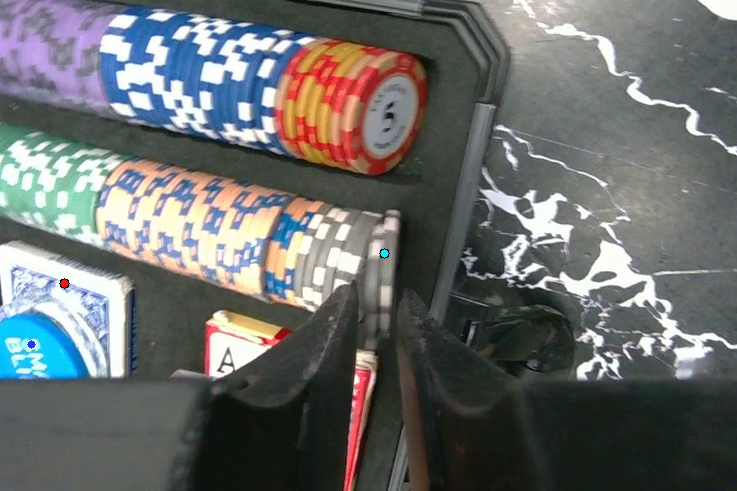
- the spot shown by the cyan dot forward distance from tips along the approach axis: 0.8 cm
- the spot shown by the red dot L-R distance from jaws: left 13.1 cm
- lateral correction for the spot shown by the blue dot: left
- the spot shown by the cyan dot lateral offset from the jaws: right 0.3 cm
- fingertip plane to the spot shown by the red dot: 2.7 cm
